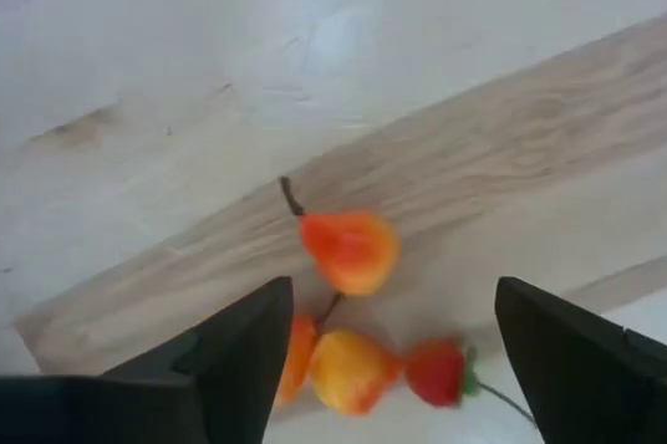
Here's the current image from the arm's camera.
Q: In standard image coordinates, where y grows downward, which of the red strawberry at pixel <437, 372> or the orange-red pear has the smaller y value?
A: the orange-red pear
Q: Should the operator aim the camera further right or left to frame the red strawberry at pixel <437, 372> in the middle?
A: right
